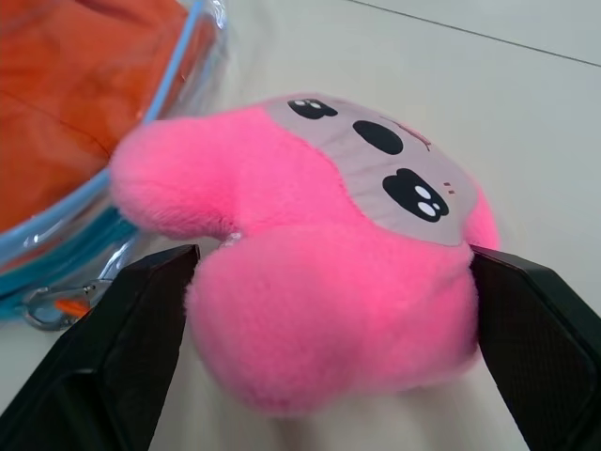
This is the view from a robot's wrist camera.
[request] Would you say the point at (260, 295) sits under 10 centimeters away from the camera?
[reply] yes
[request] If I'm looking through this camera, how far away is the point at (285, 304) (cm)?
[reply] Depth: 6.2 centimeters.
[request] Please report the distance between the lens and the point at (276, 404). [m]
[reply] Close to 0.061 meters.
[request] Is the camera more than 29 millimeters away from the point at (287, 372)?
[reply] yes
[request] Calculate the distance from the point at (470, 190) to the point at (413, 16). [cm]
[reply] Estimated: 18.5 centimeters.
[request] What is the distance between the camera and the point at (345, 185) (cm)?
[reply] I'd estimate 8.3 centimeters.
